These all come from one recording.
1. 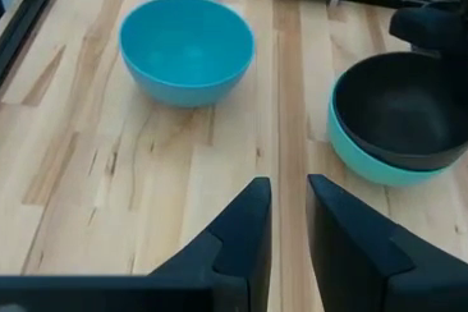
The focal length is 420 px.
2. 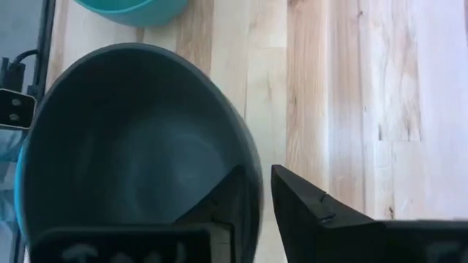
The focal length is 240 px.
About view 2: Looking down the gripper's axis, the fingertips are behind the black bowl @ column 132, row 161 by 1.9 in.
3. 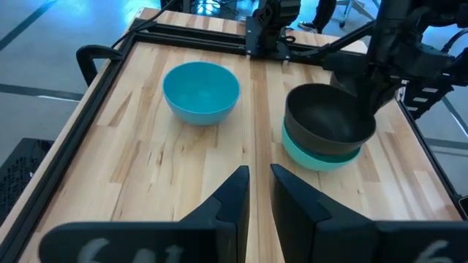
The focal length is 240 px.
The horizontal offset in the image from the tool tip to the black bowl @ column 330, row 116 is 6.7 in to the right.
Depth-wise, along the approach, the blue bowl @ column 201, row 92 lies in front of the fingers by 16.9 in.
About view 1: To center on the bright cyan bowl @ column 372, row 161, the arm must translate right.
